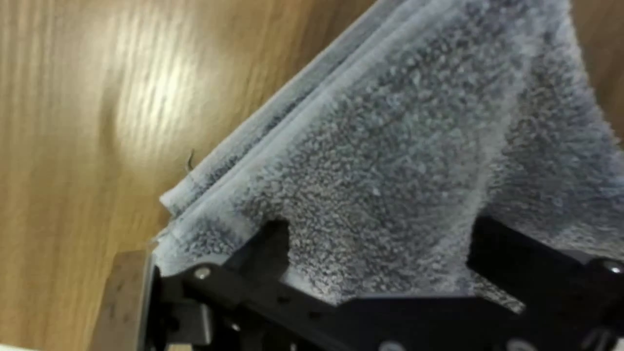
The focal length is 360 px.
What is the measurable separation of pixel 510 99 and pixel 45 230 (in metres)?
0.199

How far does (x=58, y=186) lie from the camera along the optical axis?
0.152 m

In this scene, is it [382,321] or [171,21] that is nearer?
[382,321]

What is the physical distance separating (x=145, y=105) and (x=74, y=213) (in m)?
0.061

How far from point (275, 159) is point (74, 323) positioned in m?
0.139

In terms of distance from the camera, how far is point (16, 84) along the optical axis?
0.136 metres

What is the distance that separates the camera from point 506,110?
128 millimetres

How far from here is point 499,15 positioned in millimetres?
116

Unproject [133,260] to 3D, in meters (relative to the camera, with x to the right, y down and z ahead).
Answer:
(-0.052, 0.024, 0.104)

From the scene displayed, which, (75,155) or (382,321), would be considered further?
(75,155)

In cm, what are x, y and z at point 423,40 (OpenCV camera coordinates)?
(3.7, -4.5, 12.0)

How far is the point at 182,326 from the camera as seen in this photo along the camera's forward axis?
0.096 meters

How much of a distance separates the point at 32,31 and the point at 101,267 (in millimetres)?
103

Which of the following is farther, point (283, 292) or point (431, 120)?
point (431, 120)

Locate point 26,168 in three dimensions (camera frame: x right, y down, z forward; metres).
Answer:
(-0.118, -0.003, 0.148)

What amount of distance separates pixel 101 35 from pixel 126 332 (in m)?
0.106

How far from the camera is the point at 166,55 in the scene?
13.3 centimetres

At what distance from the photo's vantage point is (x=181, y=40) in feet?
0.431

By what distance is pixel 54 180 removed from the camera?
15.1cm

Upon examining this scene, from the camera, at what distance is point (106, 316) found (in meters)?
0.086

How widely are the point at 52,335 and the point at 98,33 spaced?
15.1 cm
